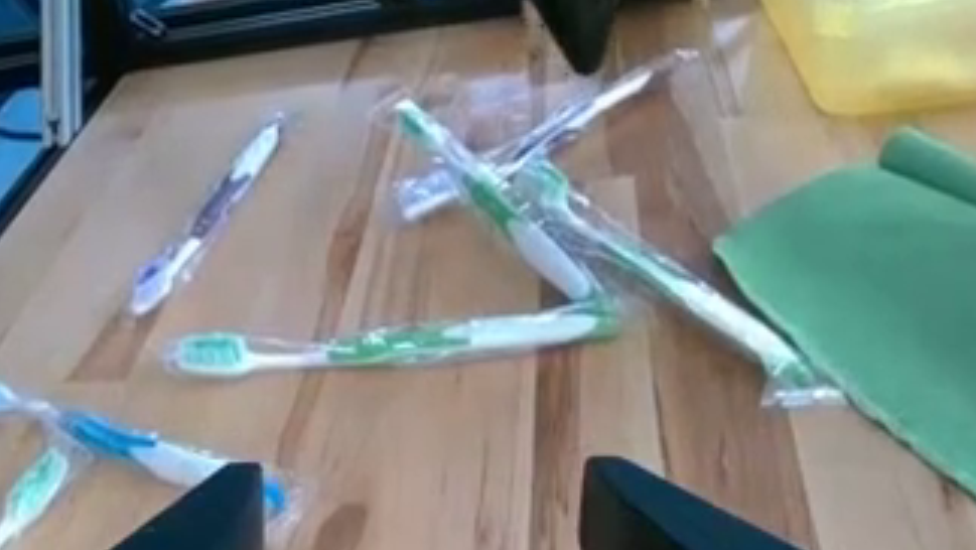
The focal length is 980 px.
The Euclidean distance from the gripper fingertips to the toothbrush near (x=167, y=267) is 401 mm.
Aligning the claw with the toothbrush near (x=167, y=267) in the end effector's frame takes 101 mm left and 91 mm down.
